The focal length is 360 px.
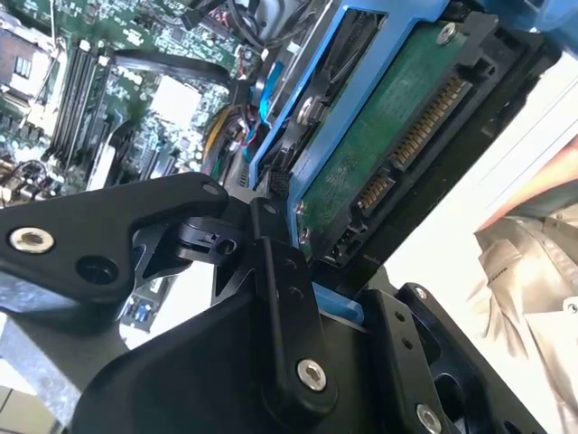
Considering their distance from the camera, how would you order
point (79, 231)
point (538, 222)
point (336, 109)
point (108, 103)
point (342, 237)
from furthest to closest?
point (538, 222) → point (108, 103) → point (336, 109) → point (342, 237) → point (79, 231)

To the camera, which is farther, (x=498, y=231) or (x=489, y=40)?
(x=498, y=231)

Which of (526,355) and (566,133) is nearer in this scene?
(566,133)

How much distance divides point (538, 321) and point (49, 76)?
735 millimetres

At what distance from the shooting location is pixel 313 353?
0.226 feet

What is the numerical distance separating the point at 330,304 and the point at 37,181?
471mm

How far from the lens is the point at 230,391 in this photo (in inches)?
2.43

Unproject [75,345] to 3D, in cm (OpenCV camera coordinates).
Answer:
(-3.7, 2.3, 6.2)

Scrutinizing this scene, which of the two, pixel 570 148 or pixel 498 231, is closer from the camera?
pixel 570 148

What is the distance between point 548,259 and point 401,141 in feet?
2.242

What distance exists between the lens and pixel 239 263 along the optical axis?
10.5 cm

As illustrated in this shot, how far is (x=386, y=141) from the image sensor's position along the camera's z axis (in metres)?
0.099

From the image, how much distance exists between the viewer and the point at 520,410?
0.086m

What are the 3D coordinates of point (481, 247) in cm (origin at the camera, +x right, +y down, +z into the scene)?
(36.8, 5.9, 67.3)

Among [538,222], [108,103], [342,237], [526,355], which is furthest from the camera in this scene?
[538,222]

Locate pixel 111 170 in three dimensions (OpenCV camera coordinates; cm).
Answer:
(-19.3, -5.0, 39.0)

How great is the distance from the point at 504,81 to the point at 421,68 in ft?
0.076

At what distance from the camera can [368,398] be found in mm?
76

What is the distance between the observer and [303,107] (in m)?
0.165

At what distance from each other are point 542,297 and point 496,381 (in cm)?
61.6

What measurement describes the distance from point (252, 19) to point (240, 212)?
31.4 centimetres

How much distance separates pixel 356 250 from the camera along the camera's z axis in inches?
4.10

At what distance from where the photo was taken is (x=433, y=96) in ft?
0.286
